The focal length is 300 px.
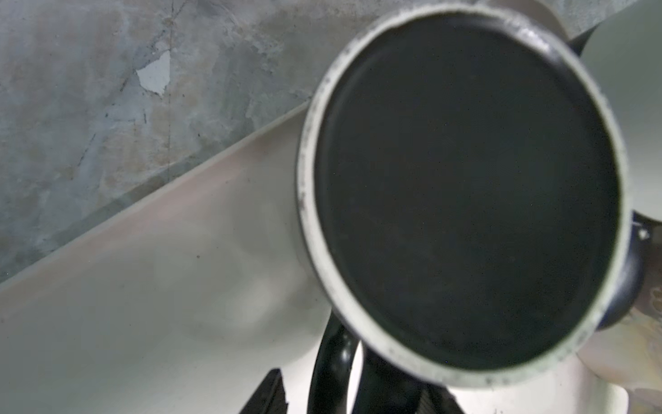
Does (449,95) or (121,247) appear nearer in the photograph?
(449,95)

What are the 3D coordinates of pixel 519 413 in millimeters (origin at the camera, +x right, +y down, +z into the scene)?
(102, 104, 156)

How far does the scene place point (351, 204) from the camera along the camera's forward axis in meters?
0.061

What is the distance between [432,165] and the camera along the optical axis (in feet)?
0.212

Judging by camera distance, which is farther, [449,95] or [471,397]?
[471,397]

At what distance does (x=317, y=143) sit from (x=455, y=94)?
33 millimetres

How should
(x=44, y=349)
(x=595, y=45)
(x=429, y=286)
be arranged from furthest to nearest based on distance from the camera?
(x=44, y=349)
(x=595, y=45)
(x=429, y=286)

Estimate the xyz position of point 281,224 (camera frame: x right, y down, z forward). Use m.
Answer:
(-0.024, 0.008, 0.153)

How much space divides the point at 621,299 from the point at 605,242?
0.208 feet

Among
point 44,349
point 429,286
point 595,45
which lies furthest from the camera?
point 44,349

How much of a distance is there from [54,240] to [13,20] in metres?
0.098

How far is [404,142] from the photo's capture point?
2.53 inches

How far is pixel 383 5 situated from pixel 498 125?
0.470 ft

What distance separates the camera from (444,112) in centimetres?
6.6

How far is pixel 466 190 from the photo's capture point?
65 millimetres

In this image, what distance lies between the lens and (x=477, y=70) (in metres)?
0.067

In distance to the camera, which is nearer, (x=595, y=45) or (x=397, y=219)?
(x=397, y=219)

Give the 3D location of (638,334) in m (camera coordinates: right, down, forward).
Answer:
(0.141, 0.054, 0.129)

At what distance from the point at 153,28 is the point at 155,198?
84mm

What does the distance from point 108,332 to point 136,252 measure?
3.4 cm

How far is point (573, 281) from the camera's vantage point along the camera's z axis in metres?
0.064

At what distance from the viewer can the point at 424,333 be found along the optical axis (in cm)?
6.0

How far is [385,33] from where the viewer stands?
0.065 meters
